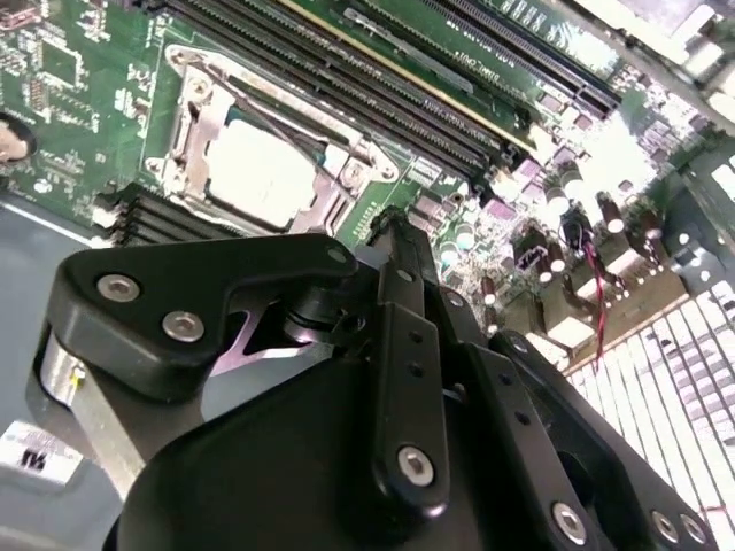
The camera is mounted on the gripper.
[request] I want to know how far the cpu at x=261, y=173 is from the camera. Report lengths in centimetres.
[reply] 19.7 cm
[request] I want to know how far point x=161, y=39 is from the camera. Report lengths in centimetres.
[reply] 17.2 cm
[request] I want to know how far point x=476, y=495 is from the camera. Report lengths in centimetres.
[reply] 7.2 cm
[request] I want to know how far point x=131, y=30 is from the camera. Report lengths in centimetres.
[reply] 17.2 cm
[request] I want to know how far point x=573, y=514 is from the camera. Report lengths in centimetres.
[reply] 6.7 cm
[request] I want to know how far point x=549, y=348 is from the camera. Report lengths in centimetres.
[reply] 21.0 cm
